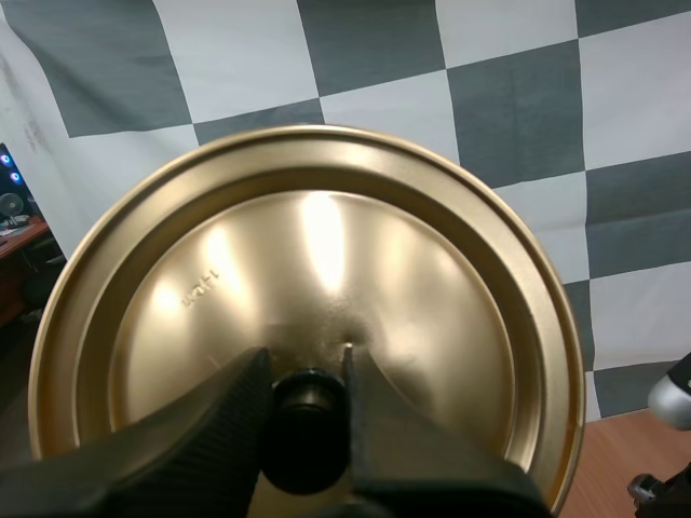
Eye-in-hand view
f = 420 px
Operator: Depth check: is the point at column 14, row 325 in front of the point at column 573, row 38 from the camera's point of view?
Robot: No.
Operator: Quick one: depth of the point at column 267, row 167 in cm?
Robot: 15.9 centimetres.
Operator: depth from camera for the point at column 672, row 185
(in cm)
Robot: 53.2 centimetres.
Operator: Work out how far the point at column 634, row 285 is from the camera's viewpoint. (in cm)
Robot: 58.4 centimetres.
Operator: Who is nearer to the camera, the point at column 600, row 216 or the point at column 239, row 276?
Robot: The point at column 239, row 276.
